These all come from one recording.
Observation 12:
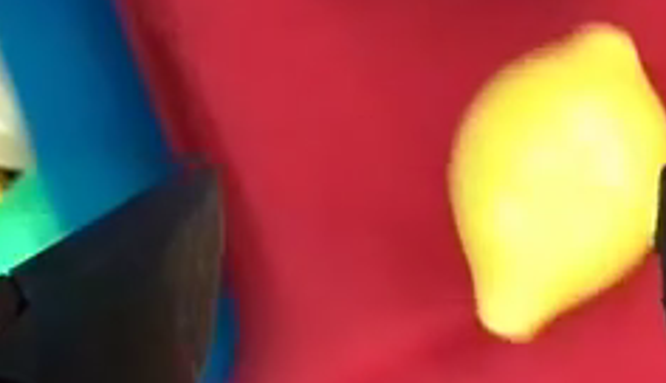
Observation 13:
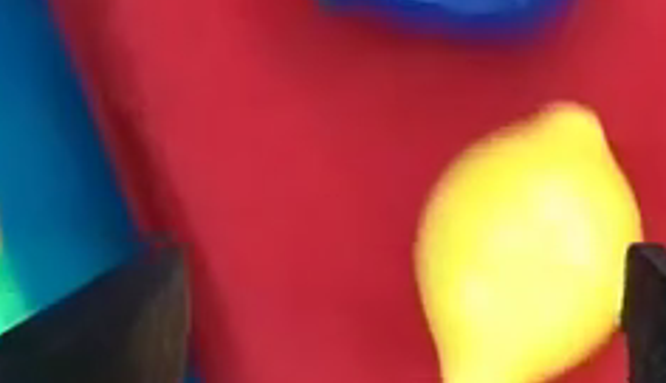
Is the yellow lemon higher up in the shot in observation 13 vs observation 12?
No
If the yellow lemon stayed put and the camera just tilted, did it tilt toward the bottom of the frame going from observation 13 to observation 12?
Yes
